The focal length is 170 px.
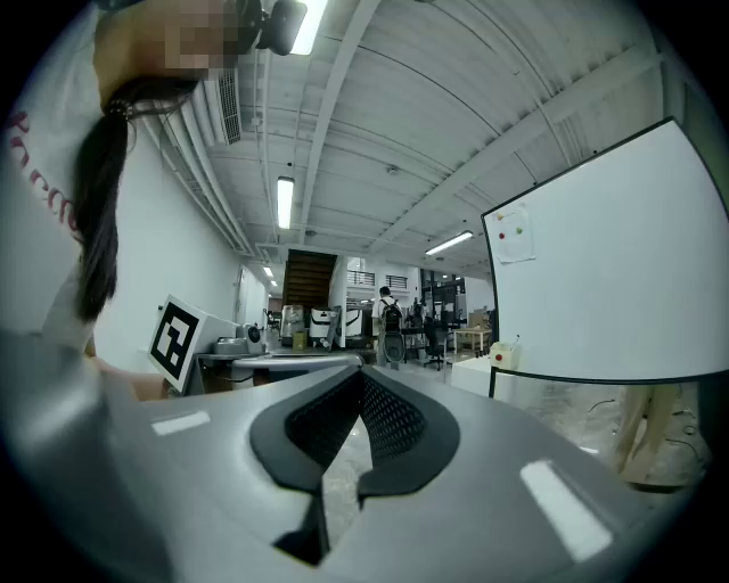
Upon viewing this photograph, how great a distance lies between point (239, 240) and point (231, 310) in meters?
1.66

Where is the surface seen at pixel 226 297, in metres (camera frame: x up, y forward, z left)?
(-0.193, 2.943, 2.846)

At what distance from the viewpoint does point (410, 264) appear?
403.2 cm

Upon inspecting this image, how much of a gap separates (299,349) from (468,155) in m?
4.27

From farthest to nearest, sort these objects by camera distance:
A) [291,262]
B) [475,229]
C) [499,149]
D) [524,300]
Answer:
[291,262] → [475,229] → [499,149] → [524,300]

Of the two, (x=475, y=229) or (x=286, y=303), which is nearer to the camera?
(x=475, y=229)

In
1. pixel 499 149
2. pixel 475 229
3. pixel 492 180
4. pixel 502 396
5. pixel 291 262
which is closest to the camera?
pixel 502 396

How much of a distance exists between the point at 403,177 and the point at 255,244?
2904mm

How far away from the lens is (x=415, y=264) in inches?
159.76

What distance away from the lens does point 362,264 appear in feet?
13.64

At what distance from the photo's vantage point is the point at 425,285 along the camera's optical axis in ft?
15.24

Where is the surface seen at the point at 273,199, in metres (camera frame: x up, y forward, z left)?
(1.219, 2.055, 1.266)

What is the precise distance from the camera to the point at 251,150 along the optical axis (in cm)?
129.9

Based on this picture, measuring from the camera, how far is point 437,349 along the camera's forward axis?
3.15 metres

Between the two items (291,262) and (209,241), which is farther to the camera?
(291,262)

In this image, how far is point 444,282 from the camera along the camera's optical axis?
4.73 meters

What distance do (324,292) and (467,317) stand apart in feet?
13.31

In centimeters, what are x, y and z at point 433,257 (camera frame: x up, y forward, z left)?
(73.9, 399.0, -163.5)

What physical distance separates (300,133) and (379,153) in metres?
0.82

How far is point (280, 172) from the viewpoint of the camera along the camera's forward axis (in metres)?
1.67

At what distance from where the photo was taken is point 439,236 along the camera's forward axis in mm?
3299

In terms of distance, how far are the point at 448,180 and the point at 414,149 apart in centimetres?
62.3

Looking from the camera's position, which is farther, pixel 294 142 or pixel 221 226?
pixel 221 226
